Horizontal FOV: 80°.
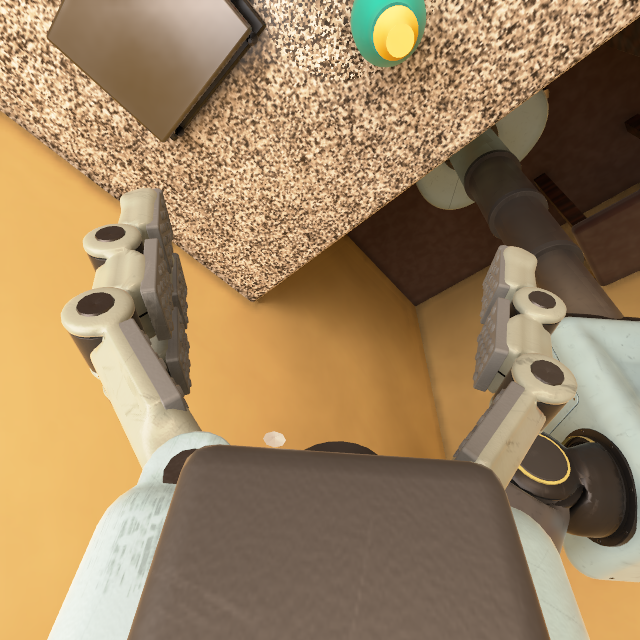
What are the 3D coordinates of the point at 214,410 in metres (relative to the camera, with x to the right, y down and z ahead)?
(-0.224, 0.192, 0.800)

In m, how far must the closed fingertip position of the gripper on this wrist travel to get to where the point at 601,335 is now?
0.55

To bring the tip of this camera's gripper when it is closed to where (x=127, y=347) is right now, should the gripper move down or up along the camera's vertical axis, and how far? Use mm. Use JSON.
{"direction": "down", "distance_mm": 31}

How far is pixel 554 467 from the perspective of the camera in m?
0.41

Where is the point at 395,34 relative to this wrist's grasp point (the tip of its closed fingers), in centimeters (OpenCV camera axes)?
(8.1, -30.0, 28.6)

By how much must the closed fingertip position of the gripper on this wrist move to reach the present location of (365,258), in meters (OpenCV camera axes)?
(0.234, -0.298, 1.839)

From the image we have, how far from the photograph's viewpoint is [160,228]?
0.373 feet

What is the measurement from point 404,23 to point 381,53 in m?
0.05

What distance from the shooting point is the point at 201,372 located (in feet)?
2.69

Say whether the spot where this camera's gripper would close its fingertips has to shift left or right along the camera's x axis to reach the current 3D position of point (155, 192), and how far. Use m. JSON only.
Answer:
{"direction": "left", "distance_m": 0.060}

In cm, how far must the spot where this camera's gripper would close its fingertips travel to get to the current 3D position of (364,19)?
54.2

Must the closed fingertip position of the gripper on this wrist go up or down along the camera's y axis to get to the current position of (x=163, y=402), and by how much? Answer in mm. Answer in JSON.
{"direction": "down", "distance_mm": 40}

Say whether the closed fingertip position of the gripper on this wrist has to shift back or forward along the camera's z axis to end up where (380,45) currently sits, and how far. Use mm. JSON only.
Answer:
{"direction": "forward", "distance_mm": 330}

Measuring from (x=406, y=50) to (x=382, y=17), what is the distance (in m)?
0.06

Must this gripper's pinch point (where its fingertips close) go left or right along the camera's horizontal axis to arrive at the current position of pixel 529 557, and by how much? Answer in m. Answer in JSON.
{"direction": "right", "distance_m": 0.023}

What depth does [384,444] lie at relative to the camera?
125.2 cm

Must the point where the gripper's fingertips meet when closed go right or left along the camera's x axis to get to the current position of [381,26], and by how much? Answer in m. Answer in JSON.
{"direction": "right", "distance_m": 0.070}

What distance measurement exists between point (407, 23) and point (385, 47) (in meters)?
0.03

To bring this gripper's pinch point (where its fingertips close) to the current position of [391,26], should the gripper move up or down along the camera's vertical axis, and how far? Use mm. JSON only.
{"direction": "up", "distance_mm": 316}

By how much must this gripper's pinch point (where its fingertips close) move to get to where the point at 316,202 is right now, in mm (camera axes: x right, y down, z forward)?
(-13, -241, 710)
